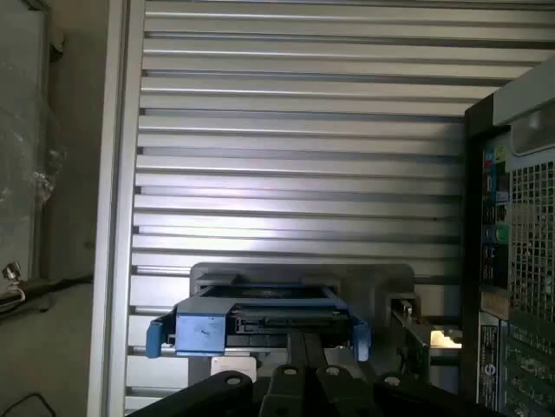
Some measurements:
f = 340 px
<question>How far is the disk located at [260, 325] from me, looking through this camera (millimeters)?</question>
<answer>181 mm</answer>
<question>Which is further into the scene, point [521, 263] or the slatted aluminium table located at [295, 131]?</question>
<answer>the slatted aluminium table located at [295, 131]</answer>
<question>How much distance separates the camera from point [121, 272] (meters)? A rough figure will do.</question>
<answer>0.34 m</answer>
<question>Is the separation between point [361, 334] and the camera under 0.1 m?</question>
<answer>no</answer>
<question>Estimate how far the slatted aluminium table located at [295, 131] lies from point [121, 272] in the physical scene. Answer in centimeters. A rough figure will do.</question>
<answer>22 cm</answer>
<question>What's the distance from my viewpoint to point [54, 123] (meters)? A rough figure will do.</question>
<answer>1.12 m</answer>
